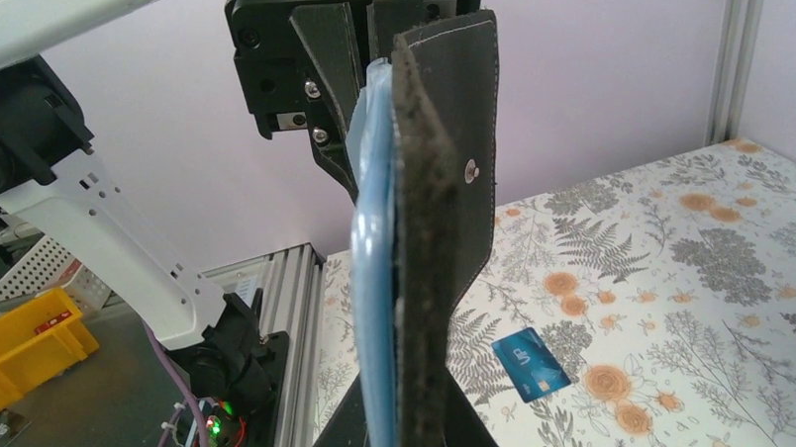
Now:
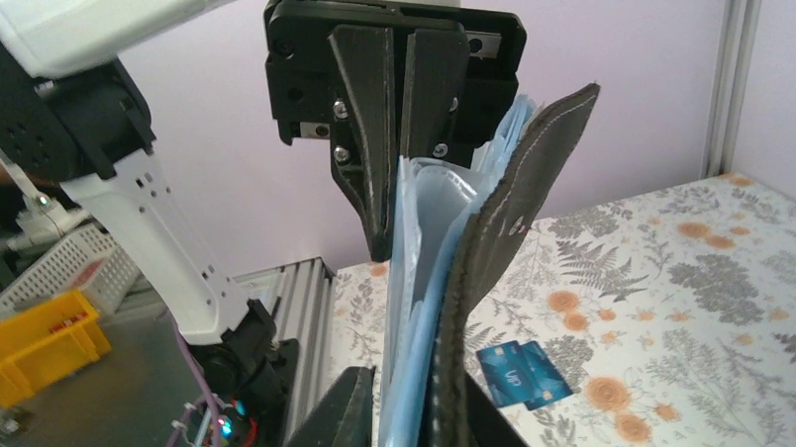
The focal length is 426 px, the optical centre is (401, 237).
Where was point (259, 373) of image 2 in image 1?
[246, 371]
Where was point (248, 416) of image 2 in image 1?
[237, 416]
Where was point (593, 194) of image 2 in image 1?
[591, 166]
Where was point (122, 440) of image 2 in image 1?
[112, 443]
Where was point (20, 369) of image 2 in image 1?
[4, 373]
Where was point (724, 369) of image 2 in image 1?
[729, 353]
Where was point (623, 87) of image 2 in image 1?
[616, 52]
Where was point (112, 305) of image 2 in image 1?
[99, 300]
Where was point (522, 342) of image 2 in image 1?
[517, 329]
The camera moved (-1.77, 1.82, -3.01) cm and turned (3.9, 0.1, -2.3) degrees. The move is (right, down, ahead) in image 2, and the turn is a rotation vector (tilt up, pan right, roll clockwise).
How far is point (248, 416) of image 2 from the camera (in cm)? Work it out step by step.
In image 1: (237, 416)
Lens distortion: small
Without the rotation = (237, 416) rotated by (-3.9, -0.1, 2.3) degrees = (223, 444)
Shift in y = 444 - 416 = 28 px
Pixels from centre = 444 - 237 = 207 px
Depth = (focal length * move down - pixels from centre * move ahead) / shift = (426 * 1.82 - 207 * (-3.01)) / 28 = (775.32 - (-623.07)) / 28 = 1398.39 / 28 = 49.9 cm
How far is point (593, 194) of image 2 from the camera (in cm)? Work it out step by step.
In image 1: (591, 166)
Lens distortion: small
Without the rotation = (591, 166) rotated by (-3.9, -0.1, 2.3) degrees = (591, 203)
Shift in y = 203 - 194 = 9 px, too small to triangulate
Depth ≈ 76.5 cm
